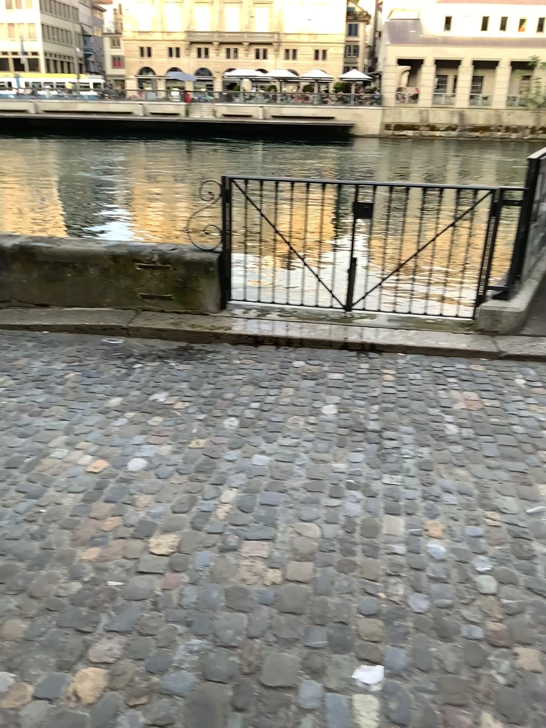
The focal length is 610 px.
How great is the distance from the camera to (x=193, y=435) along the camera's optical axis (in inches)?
122

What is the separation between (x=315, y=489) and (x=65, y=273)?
316 centimetres

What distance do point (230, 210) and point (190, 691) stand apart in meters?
3.76

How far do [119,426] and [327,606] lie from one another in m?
1.62

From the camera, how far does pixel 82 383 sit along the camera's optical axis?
3.70 m

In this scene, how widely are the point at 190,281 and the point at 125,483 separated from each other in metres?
2.40

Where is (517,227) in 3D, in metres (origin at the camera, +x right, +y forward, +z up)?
(1.77, 4.41, 0.97)

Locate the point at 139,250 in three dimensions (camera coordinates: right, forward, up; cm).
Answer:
(-106, 477, 88)

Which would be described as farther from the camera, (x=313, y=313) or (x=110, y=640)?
(x=313, y=313)

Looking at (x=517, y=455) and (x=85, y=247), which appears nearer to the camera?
(x=517, y=455)

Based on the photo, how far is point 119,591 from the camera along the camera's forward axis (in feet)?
6.66

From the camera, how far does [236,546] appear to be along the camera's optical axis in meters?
2.27

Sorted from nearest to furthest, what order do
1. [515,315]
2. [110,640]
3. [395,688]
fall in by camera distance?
[395,688] < [110,640] < [515,315]

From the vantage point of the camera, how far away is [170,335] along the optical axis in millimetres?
4547

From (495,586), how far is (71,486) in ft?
5.72

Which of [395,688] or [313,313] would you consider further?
[313,313]

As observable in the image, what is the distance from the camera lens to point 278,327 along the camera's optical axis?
15.1 feet

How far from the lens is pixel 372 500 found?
2564 millimetres

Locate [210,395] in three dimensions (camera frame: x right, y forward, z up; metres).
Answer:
(-0.38, 3.58, -0.20)

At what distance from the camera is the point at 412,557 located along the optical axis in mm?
2217

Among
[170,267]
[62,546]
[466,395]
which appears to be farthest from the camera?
[170,267]

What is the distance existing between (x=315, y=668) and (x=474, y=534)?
91cm

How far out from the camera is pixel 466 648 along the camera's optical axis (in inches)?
71.9
